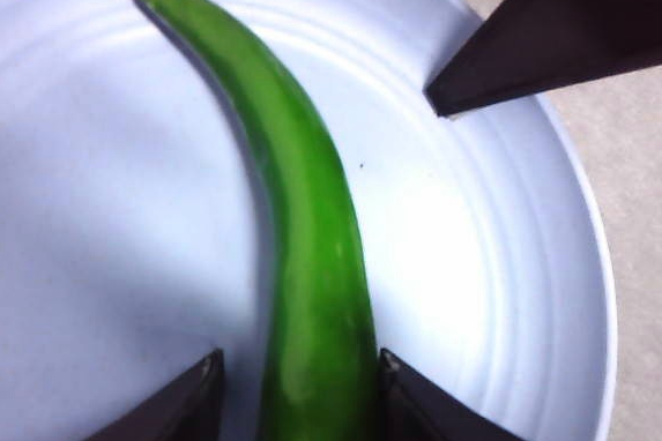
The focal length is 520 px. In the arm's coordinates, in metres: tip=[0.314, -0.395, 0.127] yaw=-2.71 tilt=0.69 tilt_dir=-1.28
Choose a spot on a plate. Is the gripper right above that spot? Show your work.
Plate: pixel (61, 216)
Spot straight below the gripper: (300, 367)
Error right in the picture ~ -0.065 m
Error up in the picture ~ 0.042 m
Picture right, in the arm's axes = (cos(yaw), sin(yaw)) = (cos(-2.71), sin(-2.71)) = (-0.908, -0.418)
Picture up, in the arm's axes = (-sin(yaw), cos(yaw)) = (0.418, -0.908)
Move = error right * picture right + error up * picture up = -0.065 * (-0.908, -0.418) + 0.042 * (0.418, -0.908) = (0.077, -0.011) m
New position = tip + move = (0.314, -0.395) + (0.077, -0.011) = (0.391, -0.406) m
Length of the move = sqrt(0.077**2 + (-0.011)**2) = 0.078 m
Lined up (within 0.02 m)? 0.078 >= 0.02, so no
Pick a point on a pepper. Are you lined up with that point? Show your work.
Pepper: pixel (317, 283)
Spot straight below the gripper: (300, 367)
Error right in the picture ~ 0.002 m
Error up in the picture ~ 0.019 m
Picture right, in the arm's axes = (cos(yaw), sin(yaw)) = (cos(-2.71), sin(-2.71)) = (-0.908, -0.418)
Picture up, in the arm's axes = (-sin(yaw), cos(yaw)) = (0.418, -0.908)
Move = error right * picture right + error up * picture up = 0.002 * (-0.908, -0.418) + 0.019 * (0.418, -0.908) = (0.006, -0.018) m
New position = tip + move = (0.314, -0.395) + (0.006, -0.018) = (0.320, -0.413) m
Length of the move = sqrt(0.006**2 + (-0.018)**2) = 0.019 m
Lined up (within 0.02 m)? 0.019 < 0.02, so yes
